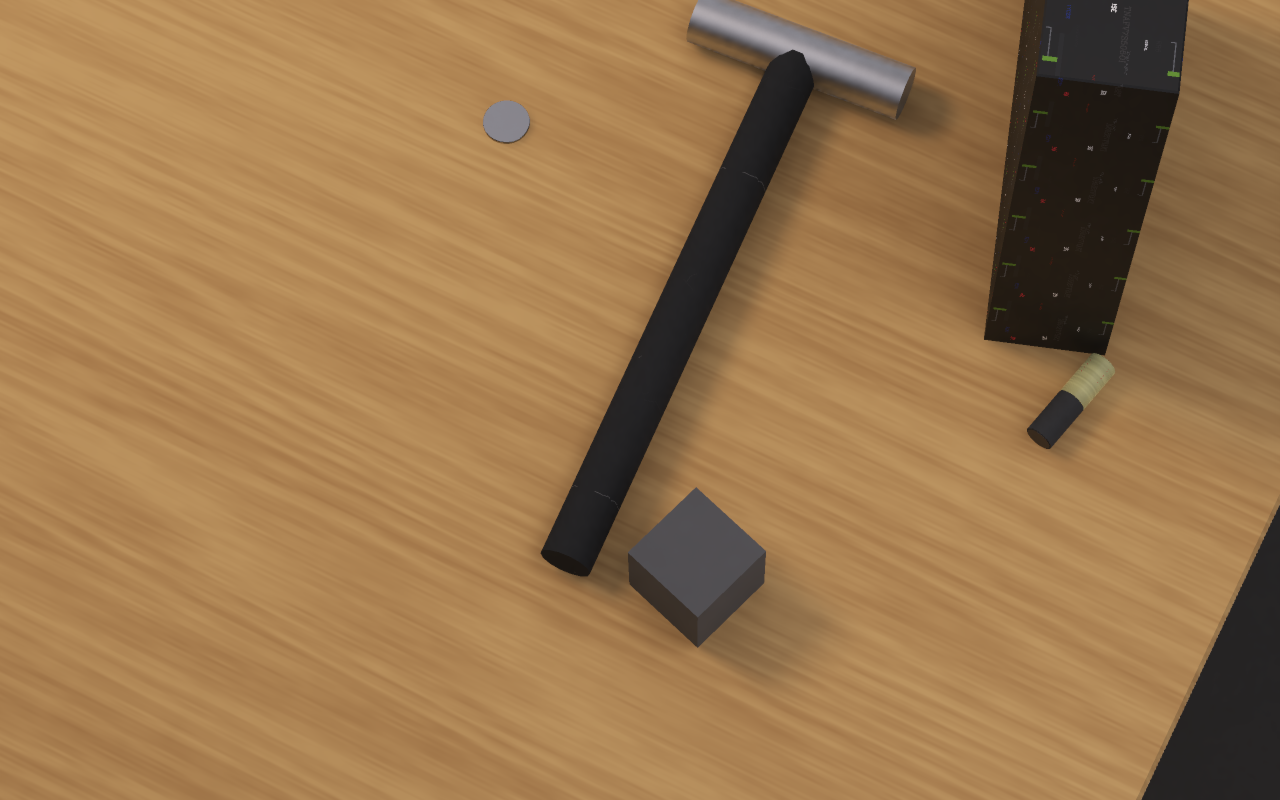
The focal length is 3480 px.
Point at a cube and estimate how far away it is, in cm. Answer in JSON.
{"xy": [696, 567], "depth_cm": 156.6}
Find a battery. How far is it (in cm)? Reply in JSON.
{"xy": [1071, 401], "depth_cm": 162.6}
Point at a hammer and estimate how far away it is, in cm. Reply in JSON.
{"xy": [714, 242], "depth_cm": 164.7}
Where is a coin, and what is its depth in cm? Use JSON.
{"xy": [506, 122], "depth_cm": 169.8}
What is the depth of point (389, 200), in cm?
168.6
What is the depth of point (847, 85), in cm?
168.2
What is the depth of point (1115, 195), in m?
1.490
